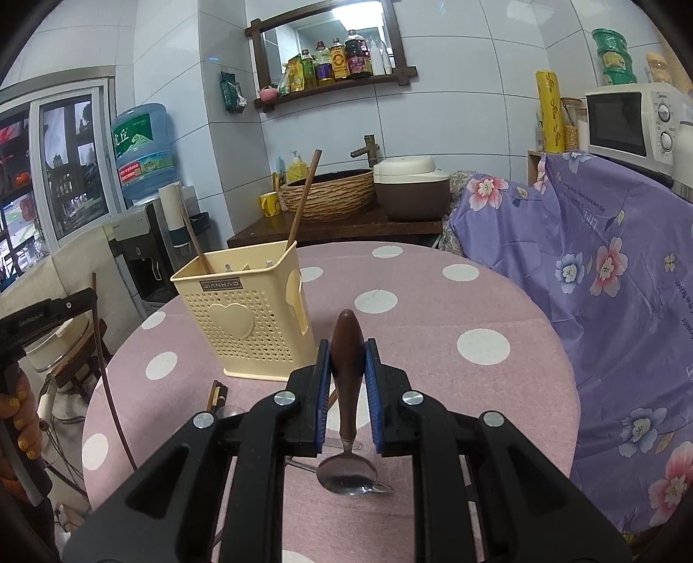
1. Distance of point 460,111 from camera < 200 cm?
Yep
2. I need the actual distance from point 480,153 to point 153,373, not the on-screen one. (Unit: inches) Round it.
Estimated: 53 in.
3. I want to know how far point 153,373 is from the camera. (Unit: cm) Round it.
Somewhere near 33 cm.
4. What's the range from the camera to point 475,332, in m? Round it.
Looks like 0.32 m.
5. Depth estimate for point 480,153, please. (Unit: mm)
Around 996 mm.
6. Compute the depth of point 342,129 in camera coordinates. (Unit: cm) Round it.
I'd say 109 cm.
